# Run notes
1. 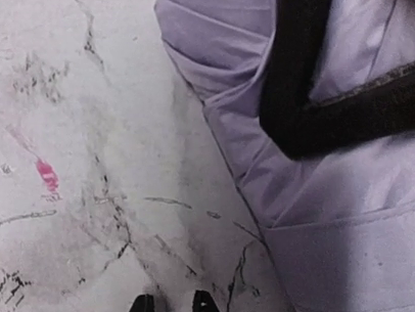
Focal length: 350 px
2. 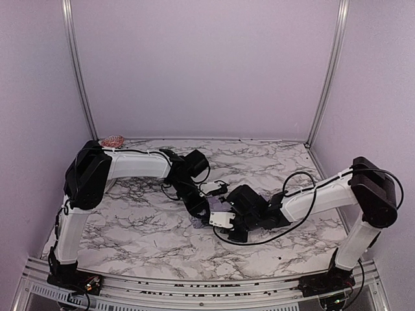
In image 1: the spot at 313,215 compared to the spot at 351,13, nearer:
the spot at 351,13
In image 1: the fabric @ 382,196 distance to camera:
7.1 cm
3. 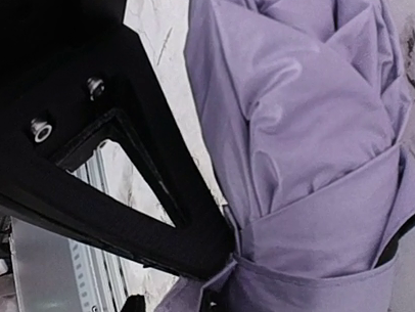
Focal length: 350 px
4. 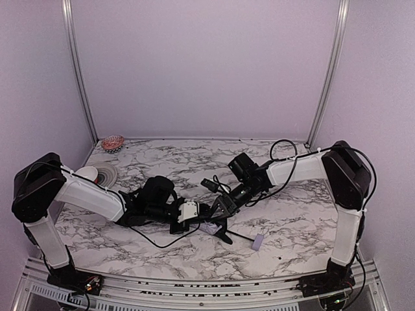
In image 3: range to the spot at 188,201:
10.0 cm
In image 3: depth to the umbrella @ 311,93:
8.0 cm
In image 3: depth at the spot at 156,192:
11.2 cm
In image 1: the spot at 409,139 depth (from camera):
6.7 cm
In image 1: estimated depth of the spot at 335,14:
6.6 cm
